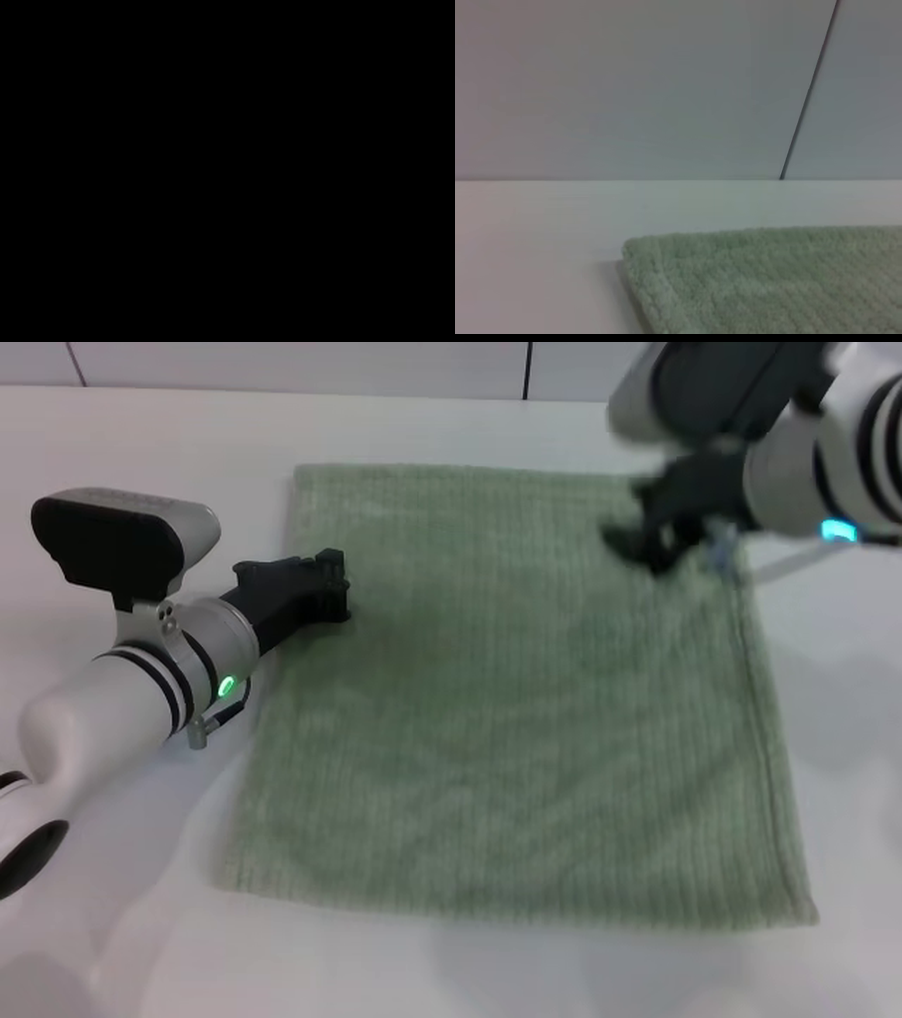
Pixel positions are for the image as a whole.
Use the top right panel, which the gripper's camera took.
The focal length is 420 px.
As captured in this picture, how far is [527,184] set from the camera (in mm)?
343

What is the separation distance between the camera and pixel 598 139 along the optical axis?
0.347 metres

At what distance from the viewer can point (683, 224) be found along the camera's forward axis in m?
0.318

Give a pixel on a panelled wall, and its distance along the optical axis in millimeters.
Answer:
(665, 83), 336 millimeters

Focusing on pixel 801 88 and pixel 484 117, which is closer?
pixel 484 117

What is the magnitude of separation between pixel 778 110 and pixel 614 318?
233mm

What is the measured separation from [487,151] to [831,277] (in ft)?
0.860

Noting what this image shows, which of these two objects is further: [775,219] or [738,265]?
[775,219]

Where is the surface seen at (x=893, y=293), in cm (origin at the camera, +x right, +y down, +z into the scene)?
(13.6, 7.7, 26.5)

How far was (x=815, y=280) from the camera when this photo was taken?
0.264 meters

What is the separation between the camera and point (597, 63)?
1.035 feet

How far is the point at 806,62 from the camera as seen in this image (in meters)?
0.355

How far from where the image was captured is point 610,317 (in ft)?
0.737

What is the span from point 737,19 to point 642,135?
0.117 m

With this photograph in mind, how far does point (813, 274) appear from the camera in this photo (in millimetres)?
269

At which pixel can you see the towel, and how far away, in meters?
(762, 279), 0.256 meters

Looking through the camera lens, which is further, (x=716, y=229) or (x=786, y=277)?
(x=716, y=229)

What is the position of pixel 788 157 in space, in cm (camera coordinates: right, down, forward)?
(10.8, -1.1, 40.3)

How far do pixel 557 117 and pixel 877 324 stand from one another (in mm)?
256
